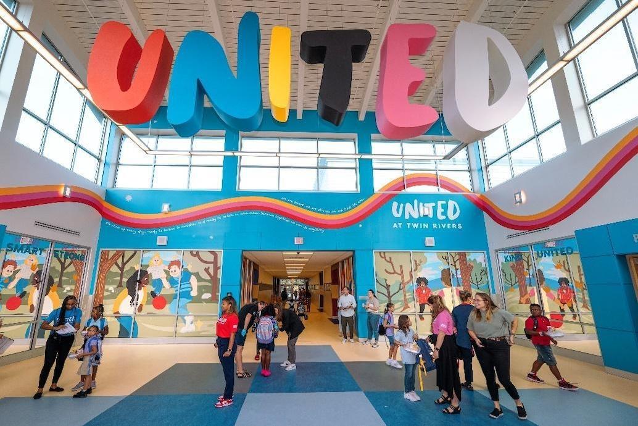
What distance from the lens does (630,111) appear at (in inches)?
228

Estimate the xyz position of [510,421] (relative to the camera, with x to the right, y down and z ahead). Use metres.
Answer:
(2.33, 2.54, 3.56)

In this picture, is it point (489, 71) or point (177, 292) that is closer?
point (489, 71)

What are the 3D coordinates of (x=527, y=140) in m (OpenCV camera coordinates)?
(6.00, -2.09, 8.45)

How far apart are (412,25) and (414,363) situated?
465cm

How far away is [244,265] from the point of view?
10031 millimetres

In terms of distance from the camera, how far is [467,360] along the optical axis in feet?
15.2

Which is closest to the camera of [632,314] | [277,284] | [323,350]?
[632,314]

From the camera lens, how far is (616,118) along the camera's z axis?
611 centimetres

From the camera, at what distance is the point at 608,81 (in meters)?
6.30

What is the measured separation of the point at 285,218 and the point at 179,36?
5806 mm

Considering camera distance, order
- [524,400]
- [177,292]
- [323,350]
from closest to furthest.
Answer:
1. [524,400]
2. [323,350]
3. [177,292]

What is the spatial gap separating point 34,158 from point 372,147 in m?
9.32

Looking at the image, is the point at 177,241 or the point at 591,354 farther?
the point at 177,241

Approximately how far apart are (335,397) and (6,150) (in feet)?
25.8

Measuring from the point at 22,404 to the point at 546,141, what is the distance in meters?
11.7

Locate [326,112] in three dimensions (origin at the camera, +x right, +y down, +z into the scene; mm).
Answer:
(89, -1160, 3391)

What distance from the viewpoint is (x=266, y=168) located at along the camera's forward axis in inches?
395

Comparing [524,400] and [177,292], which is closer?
[524,400]

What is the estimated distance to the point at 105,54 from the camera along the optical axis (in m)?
3.34

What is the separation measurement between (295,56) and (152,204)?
628 centimetres

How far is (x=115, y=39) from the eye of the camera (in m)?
3.41

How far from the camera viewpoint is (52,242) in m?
7.37
